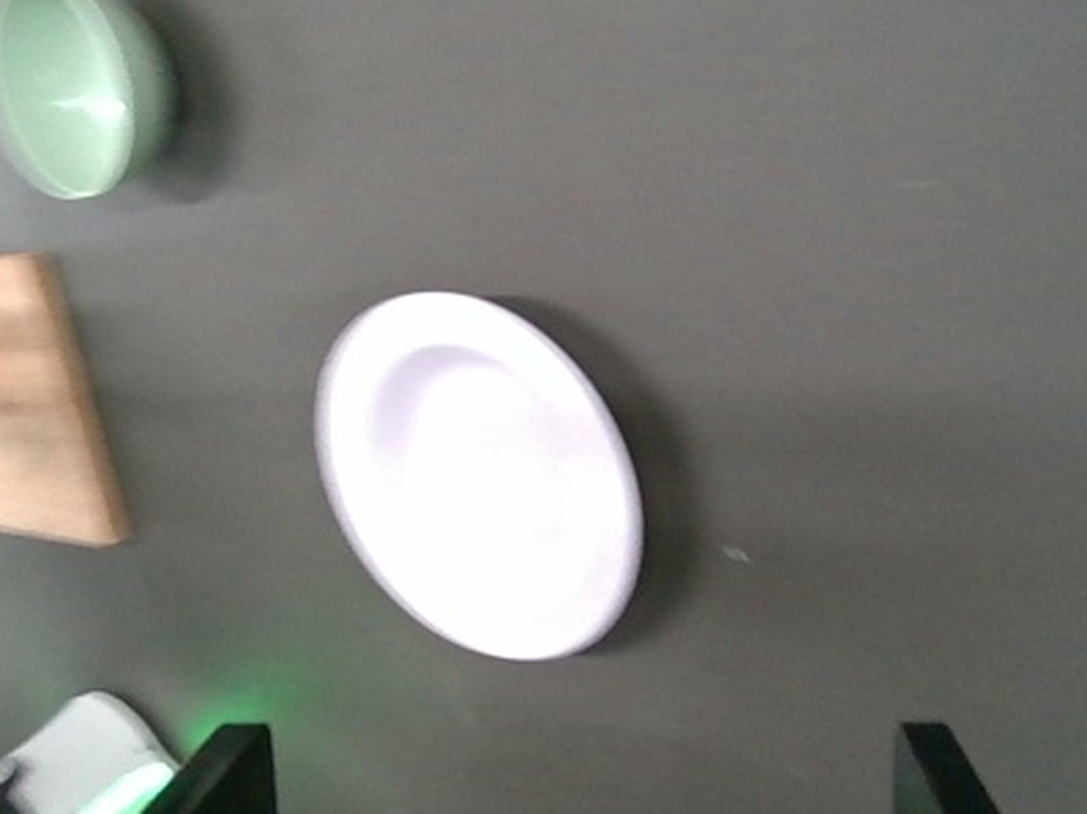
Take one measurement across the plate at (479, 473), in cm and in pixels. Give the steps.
Actual span ~ 22.1 cm
Edges: (391, 301), (568, 655)
Span in the image = sqrt((568 - 391)**2 + (655 - 301)**2) = 396 px
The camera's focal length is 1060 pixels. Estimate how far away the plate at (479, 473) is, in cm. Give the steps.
Distance = focal length * actual span / span in the image = 1060 * 22.1 / 396 = 59.2 cm
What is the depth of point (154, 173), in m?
0.707
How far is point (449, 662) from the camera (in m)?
0.705
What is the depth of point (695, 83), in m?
0.487
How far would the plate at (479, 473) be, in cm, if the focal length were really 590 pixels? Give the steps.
Distance = focal length * actual span / span in the image = 590 * 22.1 / 396 = 32.9 cm
